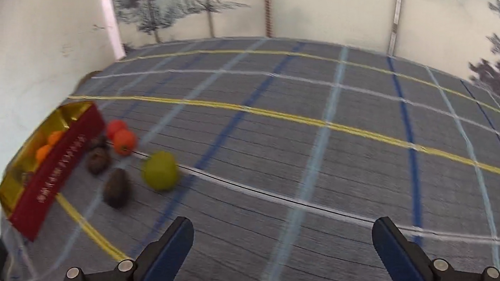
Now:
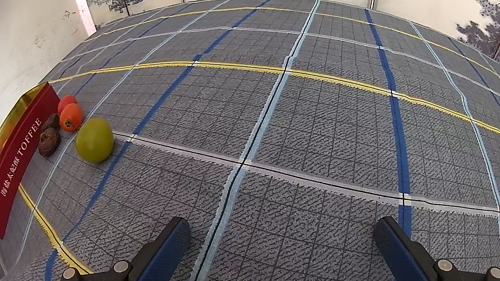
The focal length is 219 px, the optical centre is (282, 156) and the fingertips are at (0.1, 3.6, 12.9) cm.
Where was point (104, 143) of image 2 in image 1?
[171, 174]
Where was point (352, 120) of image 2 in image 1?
[380, 170]
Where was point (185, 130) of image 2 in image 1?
[247, 171]
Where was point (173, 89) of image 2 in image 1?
[230, 131]
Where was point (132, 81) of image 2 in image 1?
[185, 116]
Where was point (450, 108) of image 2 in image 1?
[458, 154]
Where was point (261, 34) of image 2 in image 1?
[301, 84]
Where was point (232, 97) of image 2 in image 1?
[284, 144]
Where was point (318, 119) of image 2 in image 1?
[354, 168]
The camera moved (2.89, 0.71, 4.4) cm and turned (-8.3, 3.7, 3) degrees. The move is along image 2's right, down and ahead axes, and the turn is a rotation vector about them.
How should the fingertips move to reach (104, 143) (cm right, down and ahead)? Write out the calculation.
Same point in image 1: (171, 174)
Lens distortion: too large to triangulate
Depth ≈ 12.8 cm
Right of the camera ≈ -13.8 cm
Down from the camera ≈ -1.0 cm
Offset = (right, down, depth) - fingertips = (-13.8, -1.0, 12.8) - (0.1, 3.6, 12.9) = (-13.9, -4.6, -0.1) cm
If I closed now, would that point be between the fingertips? no
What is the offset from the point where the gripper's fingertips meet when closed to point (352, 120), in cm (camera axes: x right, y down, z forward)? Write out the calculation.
Same point in image 1: (380, 170)
Lens distortion: too large to triangulate
Depth ≈ 16.0 cm
Right of the camera ≈ 5.3 cm
Down from the camera ≈ -2.7 cm
Offset = (right, down, depth) - fingertips = (5.3, -2.7, 16.0) - (0.1, 3.6, 12.9) = (5.2, -6.3, 3.1) cm
If I closed now, would that point be between the fingertips? no
